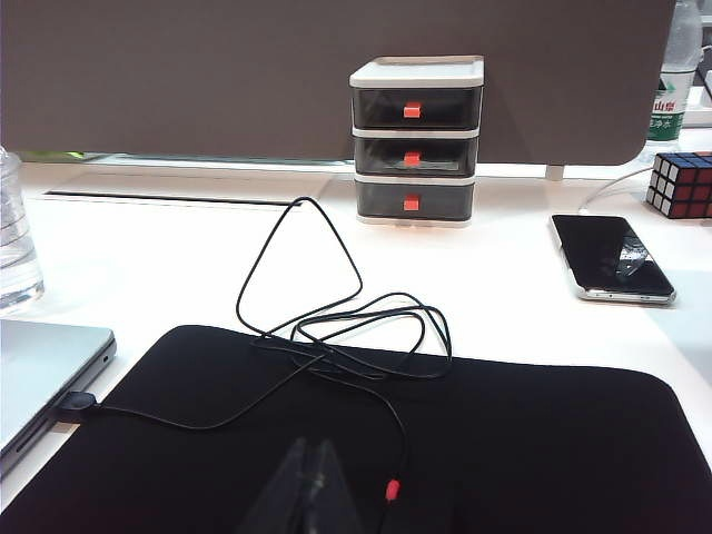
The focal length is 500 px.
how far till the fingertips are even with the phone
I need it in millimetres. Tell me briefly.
Still 334 millimetres.
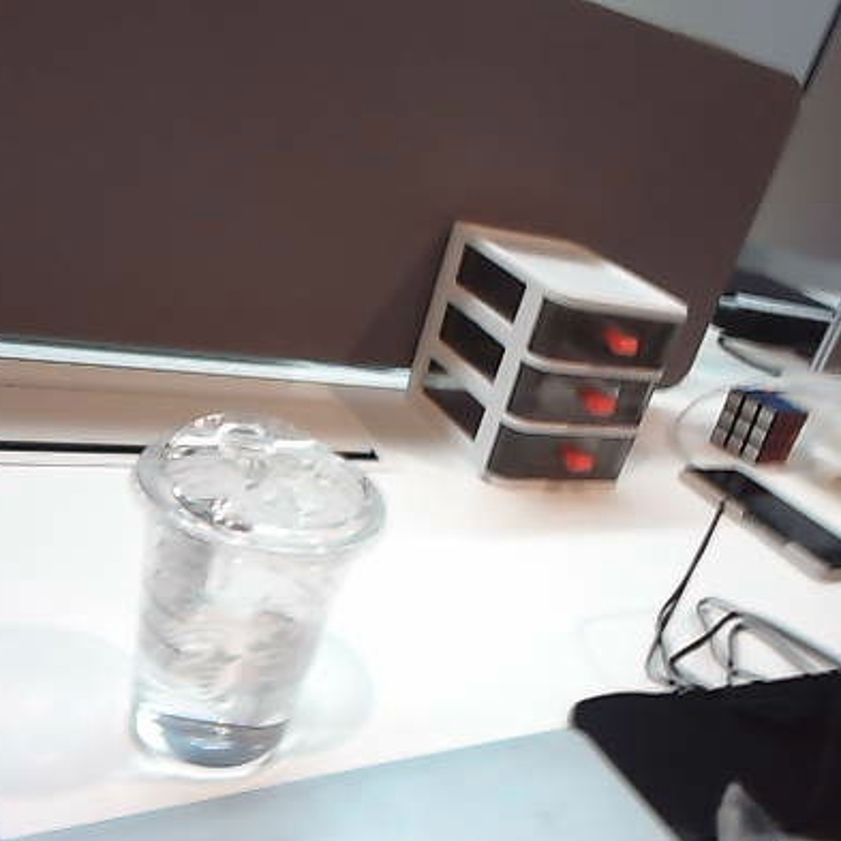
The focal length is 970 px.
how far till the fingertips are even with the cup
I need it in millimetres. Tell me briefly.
Still 211 millimetres.
